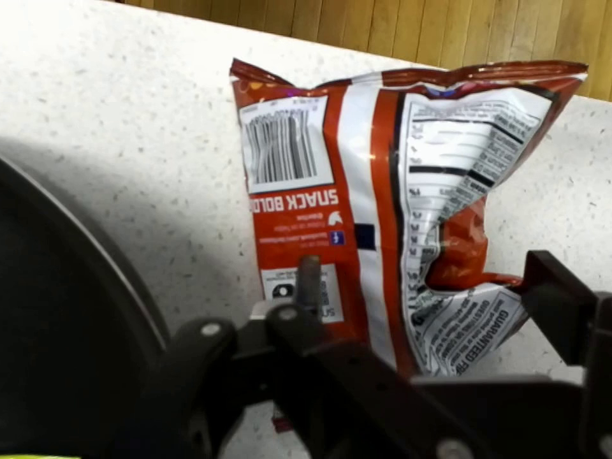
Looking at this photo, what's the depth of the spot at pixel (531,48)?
About 1125 mm
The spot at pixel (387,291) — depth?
About 159 mm
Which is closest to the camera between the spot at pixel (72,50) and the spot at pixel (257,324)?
The spot at pixel (257,324)
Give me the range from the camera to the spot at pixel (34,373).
About 200 mm
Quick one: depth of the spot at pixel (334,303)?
About 180 mm
